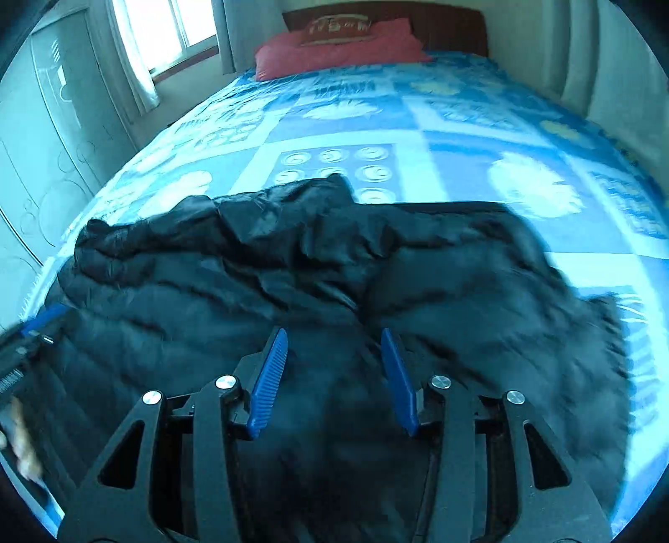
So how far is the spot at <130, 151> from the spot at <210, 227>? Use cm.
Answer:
253.9 centimetres
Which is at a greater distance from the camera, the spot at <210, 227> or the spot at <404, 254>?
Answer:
The spot at <210, 227>
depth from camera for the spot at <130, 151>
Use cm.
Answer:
161.5 centimetres
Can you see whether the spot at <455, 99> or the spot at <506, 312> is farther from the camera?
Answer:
The spot at <455, 99>
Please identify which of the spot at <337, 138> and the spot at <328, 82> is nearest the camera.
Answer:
The spot at <337, 138>
